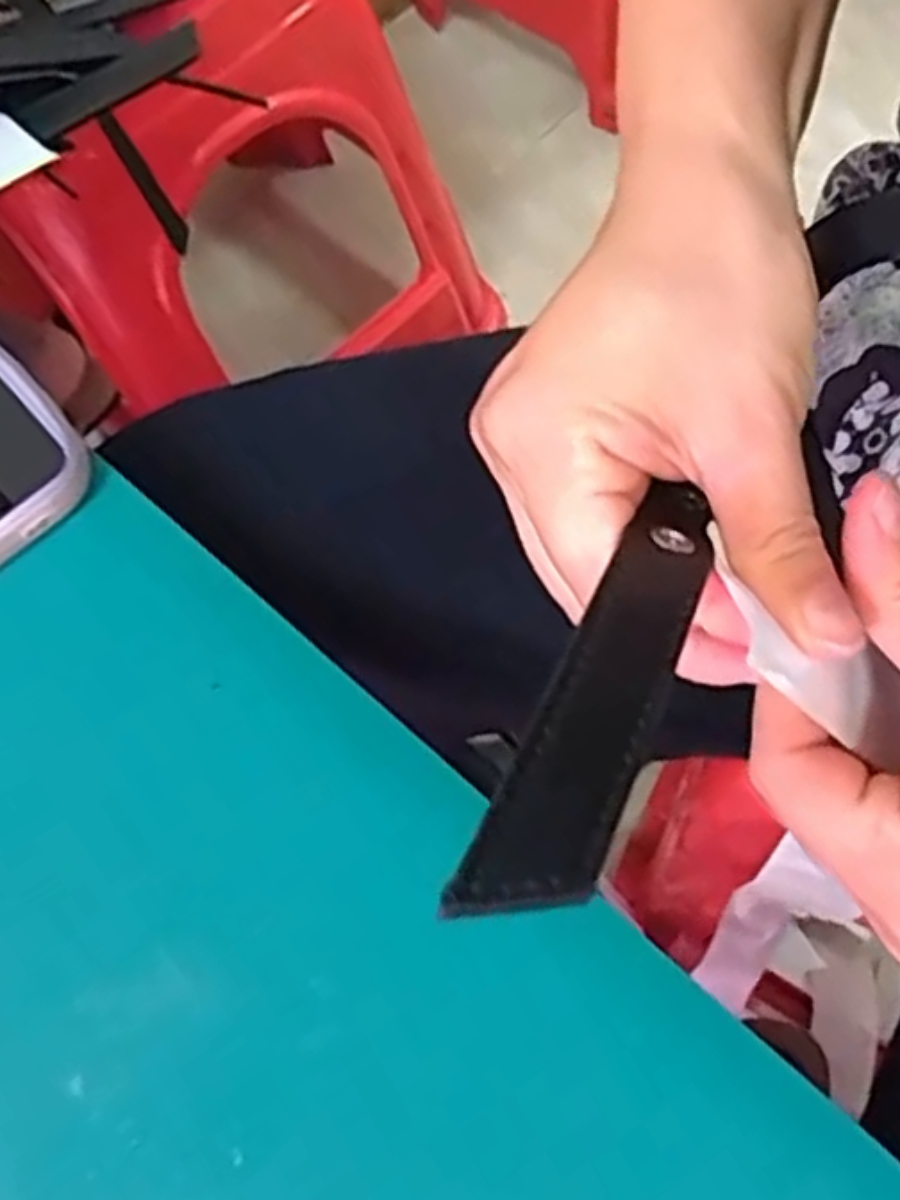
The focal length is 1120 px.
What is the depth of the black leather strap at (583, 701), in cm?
19.2
